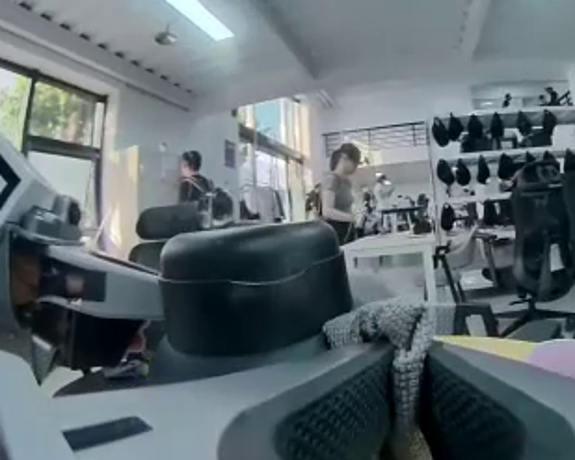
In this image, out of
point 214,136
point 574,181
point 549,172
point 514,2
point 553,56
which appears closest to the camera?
point 574,181

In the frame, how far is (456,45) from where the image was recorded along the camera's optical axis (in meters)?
2.43

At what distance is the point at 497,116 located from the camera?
1954 millimetres

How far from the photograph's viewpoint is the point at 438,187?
2.30m

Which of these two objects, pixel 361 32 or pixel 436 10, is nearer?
pixel 436 10

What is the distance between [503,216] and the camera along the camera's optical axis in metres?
2.05

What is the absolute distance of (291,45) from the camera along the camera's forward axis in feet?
8.78

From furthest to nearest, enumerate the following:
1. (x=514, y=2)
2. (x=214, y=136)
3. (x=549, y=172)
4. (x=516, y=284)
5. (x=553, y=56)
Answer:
1. (x=214, y=136)
2. (x=553, y=56)
3. (x=514, y=2)
4. (x=516, y=284)
5. (x=549, y=172)

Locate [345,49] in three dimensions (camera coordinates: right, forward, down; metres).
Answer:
(0.515, 2.840, -2.061)

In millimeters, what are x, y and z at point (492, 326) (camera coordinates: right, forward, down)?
(567, 656, 309)

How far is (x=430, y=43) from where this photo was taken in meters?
2.50

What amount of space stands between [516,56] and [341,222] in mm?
2967

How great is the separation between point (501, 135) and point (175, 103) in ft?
13.04

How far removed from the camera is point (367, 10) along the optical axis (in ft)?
7.06

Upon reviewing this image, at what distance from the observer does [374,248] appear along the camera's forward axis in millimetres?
1621

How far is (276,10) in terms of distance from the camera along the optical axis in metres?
2.29

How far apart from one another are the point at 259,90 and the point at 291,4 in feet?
4.84

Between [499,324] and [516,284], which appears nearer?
[516,284]

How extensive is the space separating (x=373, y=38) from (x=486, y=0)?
1303 mm

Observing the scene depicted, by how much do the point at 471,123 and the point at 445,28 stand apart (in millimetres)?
1184

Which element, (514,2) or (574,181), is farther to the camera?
(514,2)

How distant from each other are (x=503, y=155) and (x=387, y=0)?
6.060 feet

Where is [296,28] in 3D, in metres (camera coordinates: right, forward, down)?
(-0.055, 2.549, -2.008)
